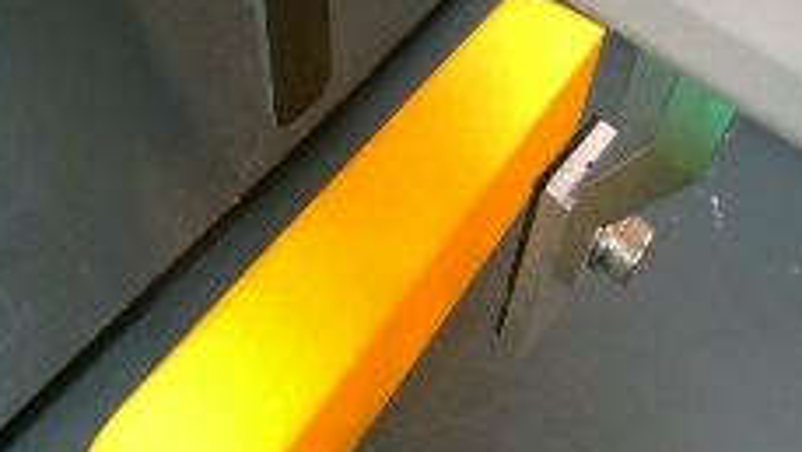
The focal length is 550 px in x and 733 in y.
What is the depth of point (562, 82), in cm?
19.1
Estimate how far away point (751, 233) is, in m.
0.209
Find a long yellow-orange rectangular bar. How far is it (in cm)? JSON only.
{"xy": [239, 432], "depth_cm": 13.0}
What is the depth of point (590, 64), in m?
0.206
